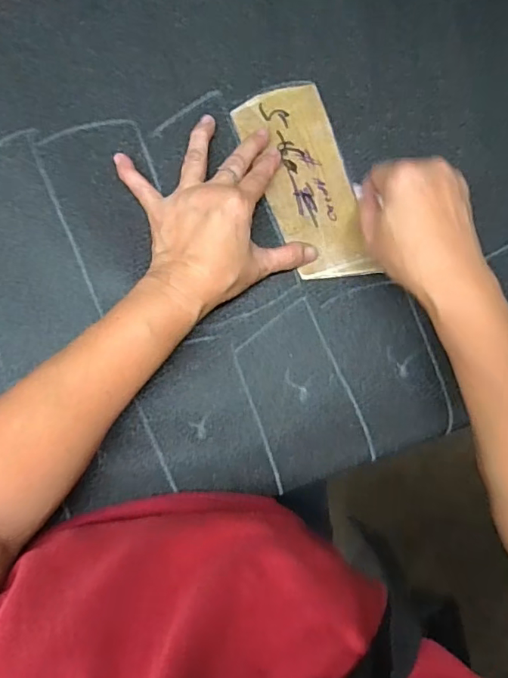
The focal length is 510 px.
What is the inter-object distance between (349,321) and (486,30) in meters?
0.285

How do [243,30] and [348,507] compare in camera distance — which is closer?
[243,30]

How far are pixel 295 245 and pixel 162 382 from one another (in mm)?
144

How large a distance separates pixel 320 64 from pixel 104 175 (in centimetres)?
19.6

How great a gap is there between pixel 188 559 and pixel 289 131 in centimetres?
32.0

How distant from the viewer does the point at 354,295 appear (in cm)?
40.8

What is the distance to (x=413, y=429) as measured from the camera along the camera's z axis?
1.339 feet

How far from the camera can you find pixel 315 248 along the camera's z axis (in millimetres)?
405

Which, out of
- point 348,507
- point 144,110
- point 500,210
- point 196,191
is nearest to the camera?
point 196,191

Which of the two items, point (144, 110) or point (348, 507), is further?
point (348, 507)

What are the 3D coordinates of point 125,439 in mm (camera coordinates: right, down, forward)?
(-94, 73, 372)

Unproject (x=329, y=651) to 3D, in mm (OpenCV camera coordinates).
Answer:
(33, 139, 227)

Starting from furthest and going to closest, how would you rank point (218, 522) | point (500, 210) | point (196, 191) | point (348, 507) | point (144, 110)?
point (348, 507) → point (500, 210) → point (144, 110) → point (196, 191) → point (218, 522)

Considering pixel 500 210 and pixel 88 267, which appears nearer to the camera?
pixel 88 267

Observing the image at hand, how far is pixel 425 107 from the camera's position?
1.407 ft

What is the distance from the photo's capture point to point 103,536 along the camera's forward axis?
0.283 metres

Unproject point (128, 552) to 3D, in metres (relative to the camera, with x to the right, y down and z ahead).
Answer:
(-0.065, 0.110, 0.264)

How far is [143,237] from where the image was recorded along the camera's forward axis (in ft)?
1.257

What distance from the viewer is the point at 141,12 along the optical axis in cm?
39.4

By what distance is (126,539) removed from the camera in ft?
0.917

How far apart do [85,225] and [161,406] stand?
0.475 feet

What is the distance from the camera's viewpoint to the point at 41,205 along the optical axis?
1.217 ft

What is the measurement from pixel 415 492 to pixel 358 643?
1034 mm
